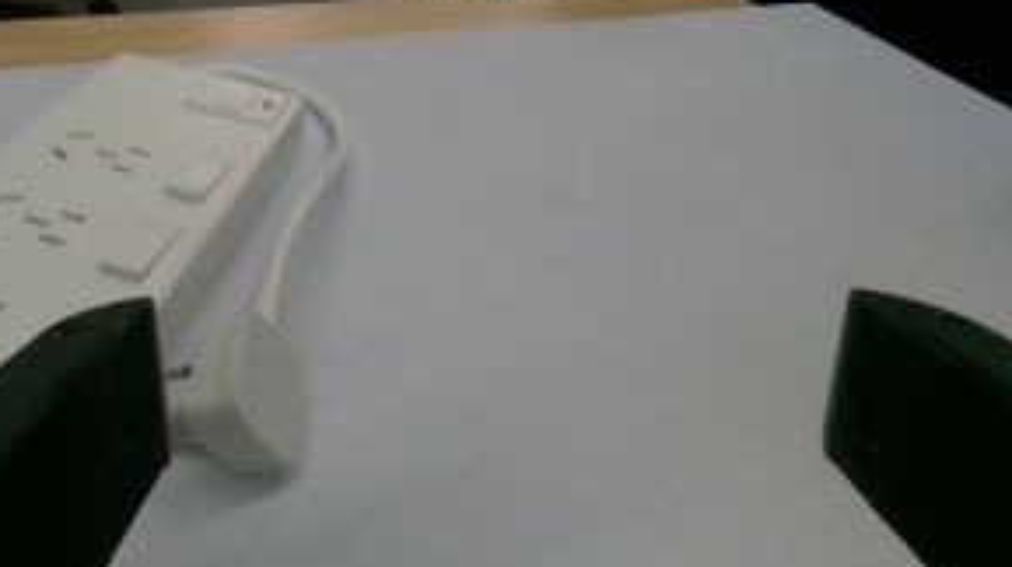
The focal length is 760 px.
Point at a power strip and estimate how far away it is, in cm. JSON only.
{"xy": [99, 218], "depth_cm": 25.0}
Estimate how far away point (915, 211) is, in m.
0.41
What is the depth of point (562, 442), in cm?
24.6
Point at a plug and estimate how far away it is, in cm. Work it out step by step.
Pixel: (243, 390)
Edge pixels: (245, 313), (245, 470)
Span in the image = 470 - 313 = 157 px
True span ≈ 4.3 cm
Distance = focal length * true span / span in the image = 760 * 4.3 / 157 = 20.8 cm
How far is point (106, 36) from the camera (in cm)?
43.7
